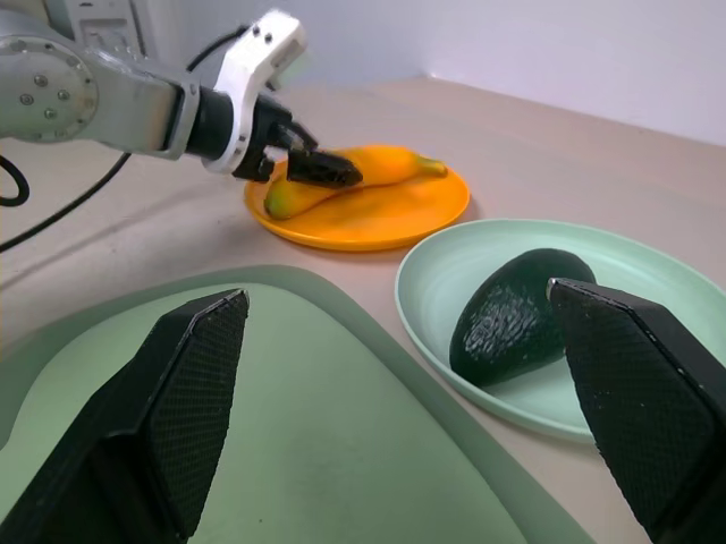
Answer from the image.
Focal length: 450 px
The surface at (487, 364) or the yellow banana, farther from camera? Answer in a sentence. Answer: Seen from the camera, of the surface at (487, 364) and the yellow banana the further one is the yellow banana.
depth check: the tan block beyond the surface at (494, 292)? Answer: I can't see the tan block here.
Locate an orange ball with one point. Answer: I'd need a view that shows the orange ball, and this one doesn't.
